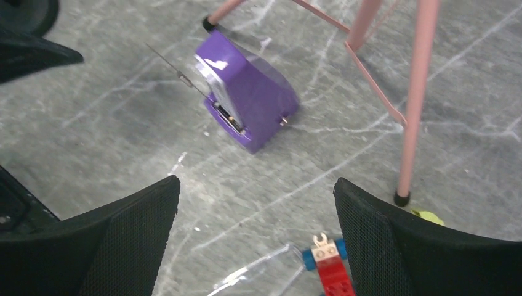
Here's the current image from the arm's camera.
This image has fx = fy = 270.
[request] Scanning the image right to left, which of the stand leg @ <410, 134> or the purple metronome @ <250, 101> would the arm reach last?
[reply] The purple metronome
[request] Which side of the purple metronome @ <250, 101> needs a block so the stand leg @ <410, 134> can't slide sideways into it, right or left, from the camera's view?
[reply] Right
